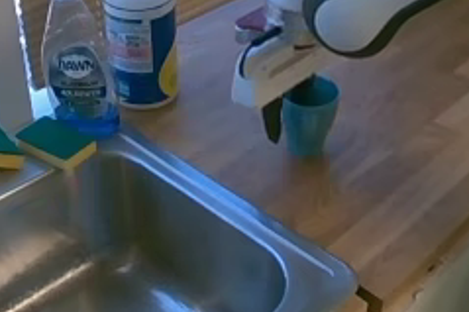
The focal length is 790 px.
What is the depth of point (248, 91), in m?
0.947
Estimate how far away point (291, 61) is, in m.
0.981
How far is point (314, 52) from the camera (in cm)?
100.9
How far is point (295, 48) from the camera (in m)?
0.966
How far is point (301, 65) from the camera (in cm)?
99.8
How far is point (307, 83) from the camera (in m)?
1.049
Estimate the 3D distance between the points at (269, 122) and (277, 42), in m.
0.132
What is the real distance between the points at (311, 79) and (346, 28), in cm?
25.8
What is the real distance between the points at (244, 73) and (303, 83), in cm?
14.5
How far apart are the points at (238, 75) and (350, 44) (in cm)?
18.3
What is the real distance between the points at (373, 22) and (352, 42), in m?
0.031
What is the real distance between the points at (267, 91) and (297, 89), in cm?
11.3
